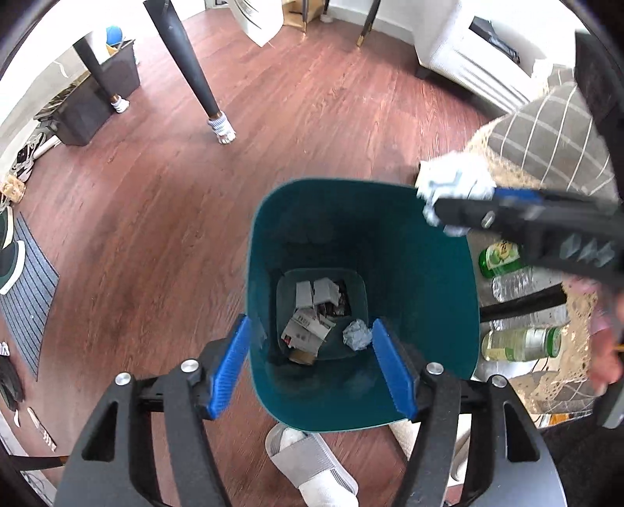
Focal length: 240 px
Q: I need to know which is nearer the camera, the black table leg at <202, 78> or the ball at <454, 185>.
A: ball
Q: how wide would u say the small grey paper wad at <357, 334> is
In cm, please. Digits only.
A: 5
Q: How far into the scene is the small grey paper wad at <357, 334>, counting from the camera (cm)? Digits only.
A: 43
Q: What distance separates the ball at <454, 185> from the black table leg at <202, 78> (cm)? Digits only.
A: 49
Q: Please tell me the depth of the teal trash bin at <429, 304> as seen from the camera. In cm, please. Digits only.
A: 29
